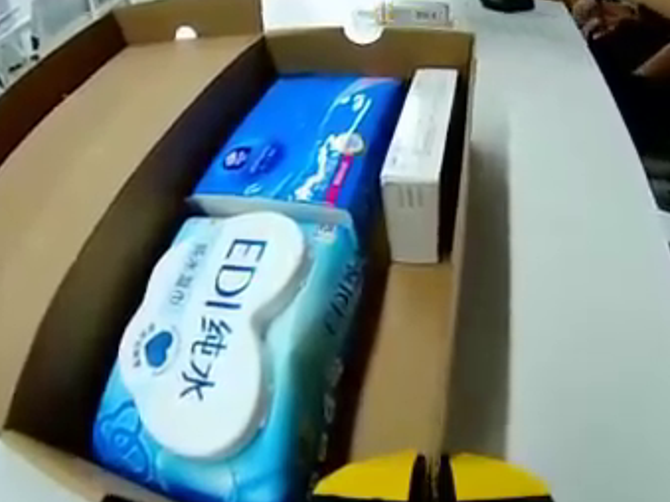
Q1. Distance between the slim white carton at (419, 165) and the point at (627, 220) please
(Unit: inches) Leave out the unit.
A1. 6.8

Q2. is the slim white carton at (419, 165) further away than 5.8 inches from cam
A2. Yes

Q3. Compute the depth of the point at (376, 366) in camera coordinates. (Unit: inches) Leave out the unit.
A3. 7.8

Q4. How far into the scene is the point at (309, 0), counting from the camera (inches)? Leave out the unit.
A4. 23.8

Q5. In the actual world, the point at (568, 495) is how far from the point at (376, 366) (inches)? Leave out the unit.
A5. 4.5

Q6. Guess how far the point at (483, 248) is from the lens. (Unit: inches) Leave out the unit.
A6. 9.5

